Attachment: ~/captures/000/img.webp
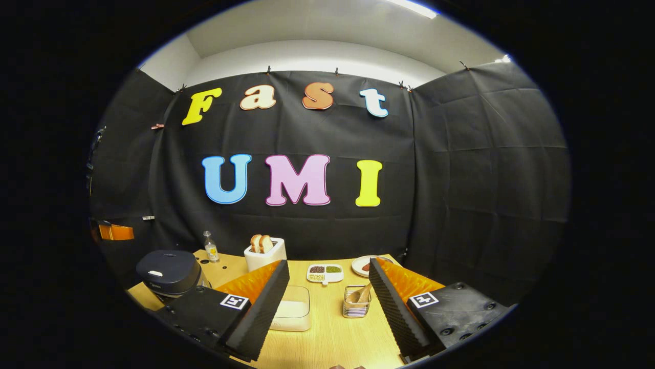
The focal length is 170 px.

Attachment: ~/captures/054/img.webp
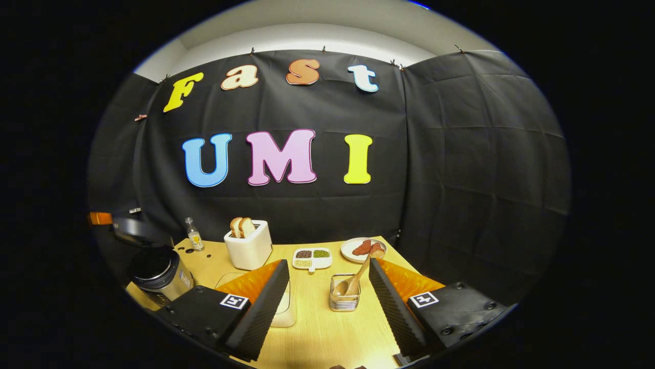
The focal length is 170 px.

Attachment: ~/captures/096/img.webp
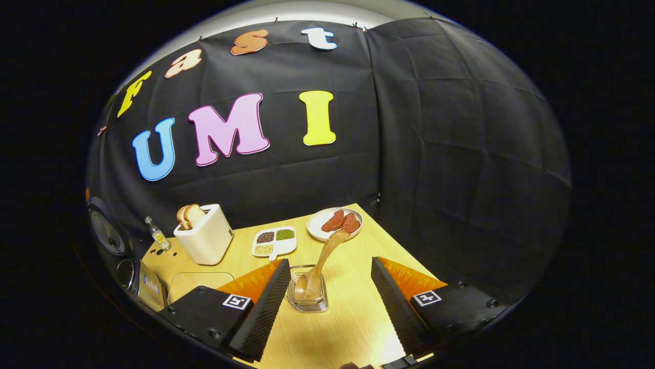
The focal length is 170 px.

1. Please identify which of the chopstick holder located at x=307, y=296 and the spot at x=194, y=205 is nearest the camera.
the chopstick holder located at x=307, y=296
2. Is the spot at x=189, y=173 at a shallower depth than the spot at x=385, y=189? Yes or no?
yes
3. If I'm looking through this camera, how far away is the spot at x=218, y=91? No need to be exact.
49 centimeters
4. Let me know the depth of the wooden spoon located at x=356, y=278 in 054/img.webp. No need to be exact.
36 centimeters
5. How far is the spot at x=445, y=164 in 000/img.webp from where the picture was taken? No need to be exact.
85 centimeters
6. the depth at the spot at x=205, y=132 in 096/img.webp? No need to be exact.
53 centimeters
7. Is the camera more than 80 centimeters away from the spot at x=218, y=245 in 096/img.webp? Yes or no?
no
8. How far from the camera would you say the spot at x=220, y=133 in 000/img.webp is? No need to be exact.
79 centimeters
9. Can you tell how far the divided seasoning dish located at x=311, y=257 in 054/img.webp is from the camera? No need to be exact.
62 centimeters
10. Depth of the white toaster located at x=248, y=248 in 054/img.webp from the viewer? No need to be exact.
49 centimeters
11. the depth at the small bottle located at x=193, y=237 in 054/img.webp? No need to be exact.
55 centimeters
